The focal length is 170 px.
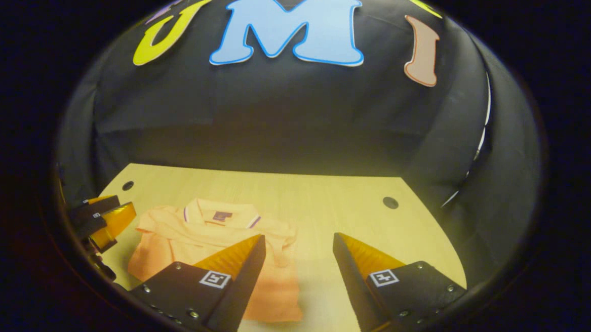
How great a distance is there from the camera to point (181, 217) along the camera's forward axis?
27.2 cm

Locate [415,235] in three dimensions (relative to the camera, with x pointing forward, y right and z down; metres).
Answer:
(0.280, 0.291, 0.191)

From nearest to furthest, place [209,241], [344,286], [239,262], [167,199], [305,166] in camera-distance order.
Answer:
1. [239,262]
2. [344,286]
3. [209,241]
4. [167,199]
5. [305,166]

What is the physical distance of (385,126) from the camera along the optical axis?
39.3 centimetres

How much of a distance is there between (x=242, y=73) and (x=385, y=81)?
0.34 metres

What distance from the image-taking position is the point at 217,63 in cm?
27.2

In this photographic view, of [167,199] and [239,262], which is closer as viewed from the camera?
[239,262]

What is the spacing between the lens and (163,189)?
341mm

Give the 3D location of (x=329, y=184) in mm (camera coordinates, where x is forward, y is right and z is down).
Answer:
(451, 98, 59)

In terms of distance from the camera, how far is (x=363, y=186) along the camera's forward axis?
17.80 inches

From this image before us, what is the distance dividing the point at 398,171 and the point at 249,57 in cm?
61.6

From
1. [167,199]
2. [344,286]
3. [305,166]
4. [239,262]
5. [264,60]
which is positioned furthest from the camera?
[305,166]

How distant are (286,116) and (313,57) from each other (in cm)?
17.5

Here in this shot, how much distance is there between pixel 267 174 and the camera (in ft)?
1.55

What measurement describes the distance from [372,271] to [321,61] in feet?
1.31

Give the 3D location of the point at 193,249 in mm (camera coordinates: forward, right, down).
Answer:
(216, -190, 173)

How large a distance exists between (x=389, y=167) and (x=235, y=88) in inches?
21.12

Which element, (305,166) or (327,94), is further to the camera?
(305,166)

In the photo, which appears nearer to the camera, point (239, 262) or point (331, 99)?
point (239, 262)

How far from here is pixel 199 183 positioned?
0.39m

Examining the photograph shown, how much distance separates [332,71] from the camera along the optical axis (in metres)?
0.30

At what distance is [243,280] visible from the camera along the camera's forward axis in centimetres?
7.0

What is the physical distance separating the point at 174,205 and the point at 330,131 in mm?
451
